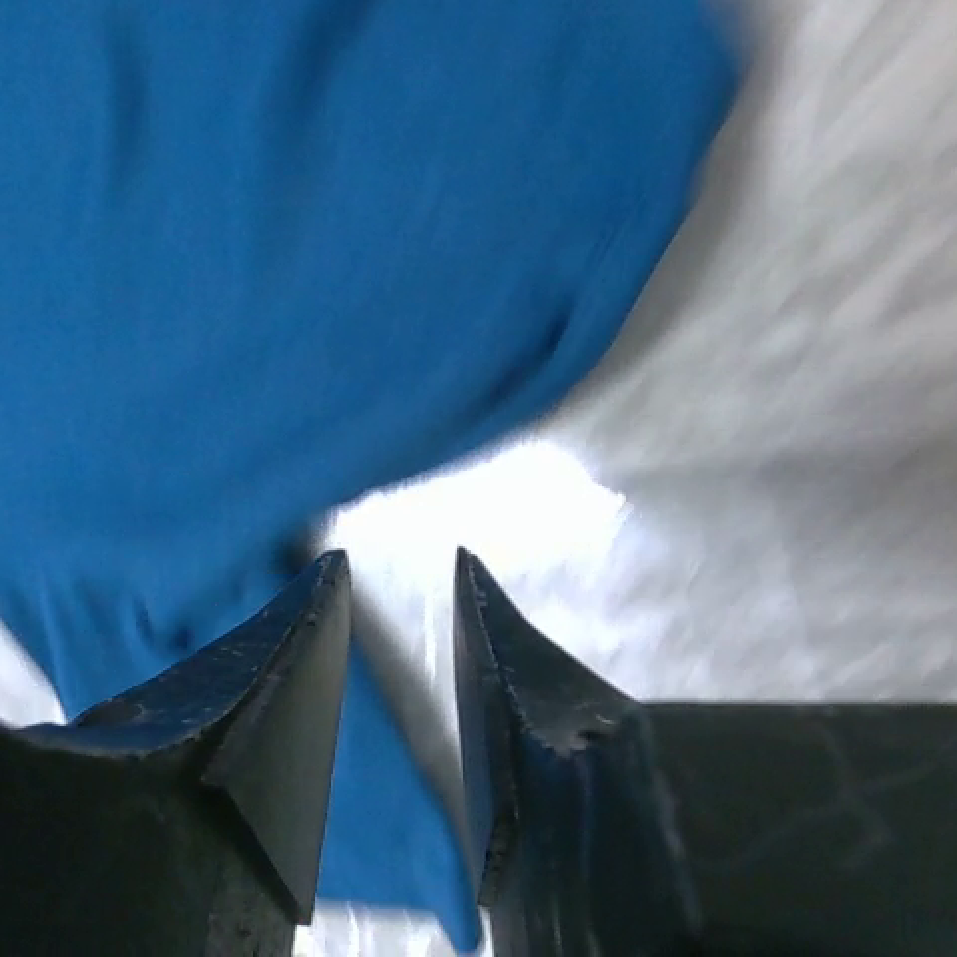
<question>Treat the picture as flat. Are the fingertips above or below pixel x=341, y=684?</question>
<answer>Above.</answer>
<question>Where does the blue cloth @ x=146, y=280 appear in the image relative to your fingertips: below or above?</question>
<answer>Above.</answer>
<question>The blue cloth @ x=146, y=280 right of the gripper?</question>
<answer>No.</answer>
